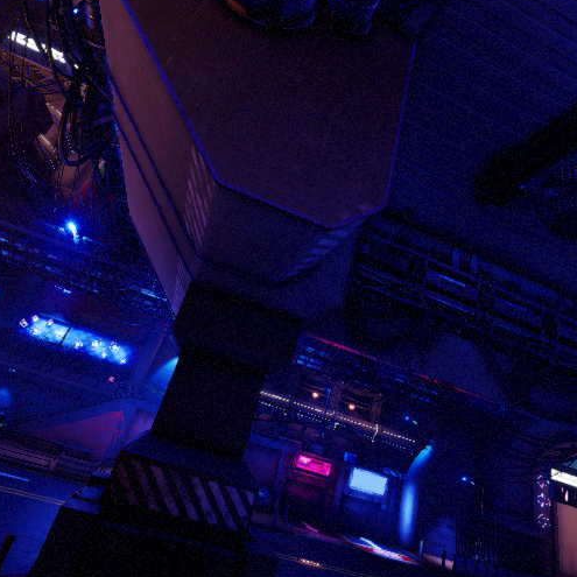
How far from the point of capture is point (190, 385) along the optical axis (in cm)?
878

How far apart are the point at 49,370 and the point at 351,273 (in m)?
33.5

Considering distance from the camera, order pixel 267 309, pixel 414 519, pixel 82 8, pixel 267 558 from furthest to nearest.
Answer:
pixel 414 519 → pixel 82 8 → pixel 267 309 → pixel 267 558

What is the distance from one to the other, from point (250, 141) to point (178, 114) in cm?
114

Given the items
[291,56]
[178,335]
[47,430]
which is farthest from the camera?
[47,430]

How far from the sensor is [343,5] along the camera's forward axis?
241 inches

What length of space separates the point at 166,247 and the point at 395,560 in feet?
90.1

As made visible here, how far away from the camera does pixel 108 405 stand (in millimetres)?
28561

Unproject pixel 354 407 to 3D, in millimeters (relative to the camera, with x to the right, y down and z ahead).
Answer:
(7194, 12715, 41462)

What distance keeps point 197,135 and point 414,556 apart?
33.7 metres

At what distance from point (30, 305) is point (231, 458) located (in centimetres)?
4143

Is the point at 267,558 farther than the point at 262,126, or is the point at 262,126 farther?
the point at 267,558

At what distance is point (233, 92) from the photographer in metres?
5.35

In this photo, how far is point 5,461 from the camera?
20832 mm

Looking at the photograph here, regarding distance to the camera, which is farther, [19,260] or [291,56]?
[19,260]

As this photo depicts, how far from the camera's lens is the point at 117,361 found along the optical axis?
41.2 metres

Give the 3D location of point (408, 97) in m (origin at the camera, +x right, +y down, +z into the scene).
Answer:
(2.92, -4.67, 8.77)

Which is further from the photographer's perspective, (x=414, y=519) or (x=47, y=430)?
(x=414, y=519)

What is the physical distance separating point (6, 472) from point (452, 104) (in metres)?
24.8

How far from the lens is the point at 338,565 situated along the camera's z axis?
68.2 ft

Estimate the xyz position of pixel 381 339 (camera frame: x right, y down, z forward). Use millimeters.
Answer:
(3321, 1779, 13461)

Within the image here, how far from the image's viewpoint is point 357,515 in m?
32.9

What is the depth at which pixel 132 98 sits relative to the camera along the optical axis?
721cm
